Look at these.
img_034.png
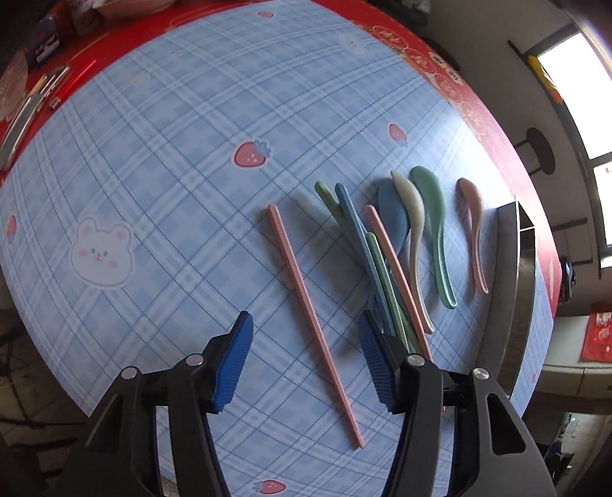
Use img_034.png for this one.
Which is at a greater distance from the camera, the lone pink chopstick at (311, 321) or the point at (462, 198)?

The point at (462, 198) is further.

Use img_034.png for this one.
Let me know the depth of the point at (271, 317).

It's 13.7 centimetres away.

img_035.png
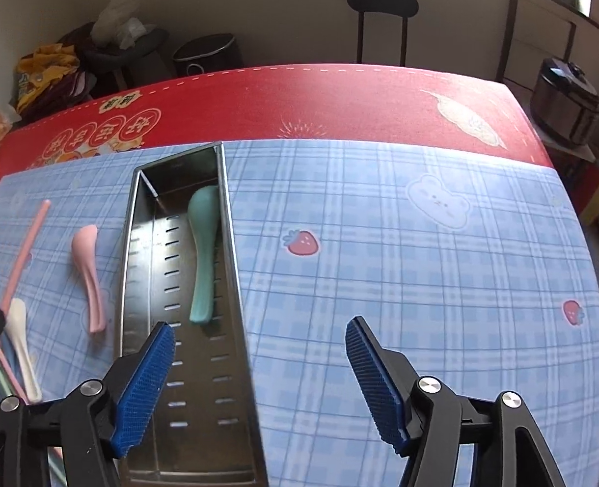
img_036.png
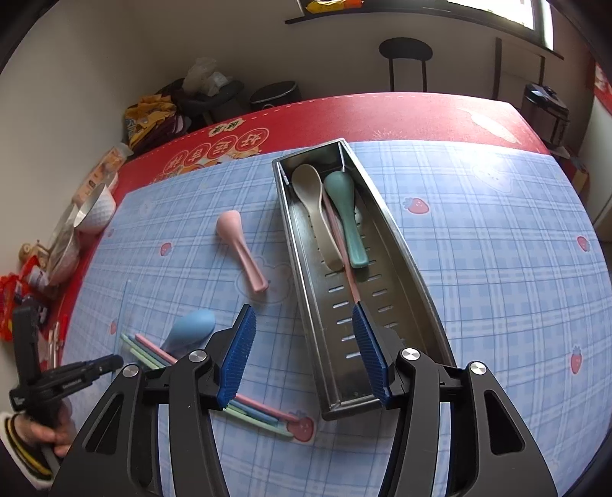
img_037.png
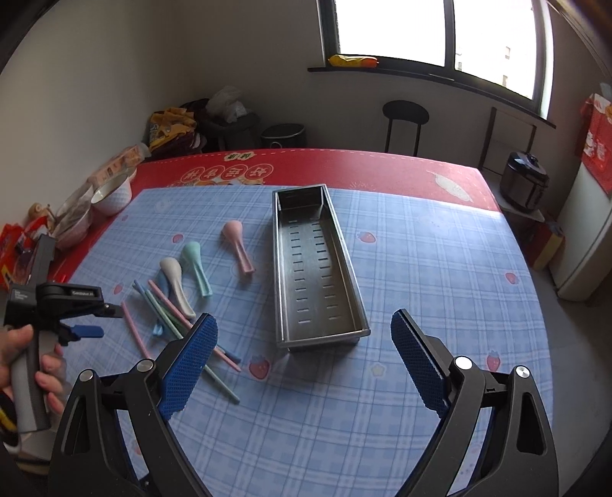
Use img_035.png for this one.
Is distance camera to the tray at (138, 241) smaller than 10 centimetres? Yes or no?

No.

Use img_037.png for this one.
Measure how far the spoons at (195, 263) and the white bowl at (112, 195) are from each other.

Around 41.9 centimetres.

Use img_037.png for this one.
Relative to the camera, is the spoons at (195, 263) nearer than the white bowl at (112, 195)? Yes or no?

Yes.

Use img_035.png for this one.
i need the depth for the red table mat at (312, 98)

Its depth is about 36.8 centimetres.

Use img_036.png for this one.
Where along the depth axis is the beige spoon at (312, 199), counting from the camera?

Around 26.3 centimetres.

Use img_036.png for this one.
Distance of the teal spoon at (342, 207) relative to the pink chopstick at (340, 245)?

My estimate is 4.6 centimetres.

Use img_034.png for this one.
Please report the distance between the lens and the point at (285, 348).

Roughly 13.7 centimetres.

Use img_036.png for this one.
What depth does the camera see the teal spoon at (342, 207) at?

Depth: 25.2 centimetres.

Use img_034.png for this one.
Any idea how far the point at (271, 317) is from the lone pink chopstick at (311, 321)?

About 2.4 centimetres, straight-line.

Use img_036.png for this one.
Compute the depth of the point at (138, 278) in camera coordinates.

It's roughly 30.9 centimetres from the lens.

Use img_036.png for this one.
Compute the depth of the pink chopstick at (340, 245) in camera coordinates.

23.5 centimetres or so.

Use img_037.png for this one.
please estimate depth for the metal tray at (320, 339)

22.5 centimetres.

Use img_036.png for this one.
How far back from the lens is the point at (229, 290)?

Looks like 25.0 centimetres.

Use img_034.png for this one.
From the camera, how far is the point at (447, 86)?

That's 24.1 centimetres.

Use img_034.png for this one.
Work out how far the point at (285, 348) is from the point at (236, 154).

Estimated: 12.9 centimetres.

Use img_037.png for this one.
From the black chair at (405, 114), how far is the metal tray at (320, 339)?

Looks like 117.6 centimetres.

